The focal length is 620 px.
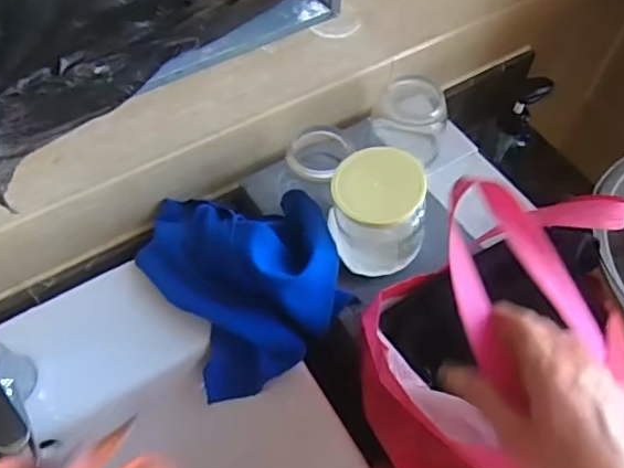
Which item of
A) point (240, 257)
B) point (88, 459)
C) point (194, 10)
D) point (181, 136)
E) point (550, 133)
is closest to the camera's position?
point (88, 459)

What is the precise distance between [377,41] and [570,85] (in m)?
0.51

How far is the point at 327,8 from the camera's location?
52.3cm

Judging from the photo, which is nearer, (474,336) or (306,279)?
(474,336)

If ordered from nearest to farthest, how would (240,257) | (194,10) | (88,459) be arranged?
(88,459) → (194,10) → (240,257)

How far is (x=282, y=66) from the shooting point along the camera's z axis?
616mm

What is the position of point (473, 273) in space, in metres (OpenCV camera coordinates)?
(0.112, 0.027, 0.429)

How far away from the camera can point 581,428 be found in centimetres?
34.8

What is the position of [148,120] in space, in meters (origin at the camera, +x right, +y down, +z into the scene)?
(-0.149, -0.103, 0.562)

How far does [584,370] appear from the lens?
1.232 feet

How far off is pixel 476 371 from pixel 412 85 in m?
0.34

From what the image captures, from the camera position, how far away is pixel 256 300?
538 millimetres

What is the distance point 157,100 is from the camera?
0.56m

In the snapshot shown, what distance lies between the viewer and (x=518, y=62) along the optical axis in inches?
31.58

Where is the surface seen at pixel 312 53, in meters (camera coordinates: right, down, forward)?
(0.000, -0.182, 0.624)

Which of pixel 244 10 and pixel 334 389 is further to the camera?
pixel 334 389

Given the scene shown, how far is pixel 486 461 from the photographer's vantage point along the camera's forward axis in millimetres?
420

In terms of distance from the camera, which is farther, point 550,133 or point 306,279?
point 550,133

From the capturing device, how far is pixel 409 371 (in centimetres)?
51.0

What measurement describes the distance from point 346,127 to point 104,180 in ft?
0.91

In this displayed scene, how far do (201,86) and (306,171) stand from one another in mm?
125

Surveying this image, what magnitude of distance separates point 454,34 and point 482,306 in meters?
0.39

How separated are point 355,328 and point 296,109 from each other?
0.24 metres
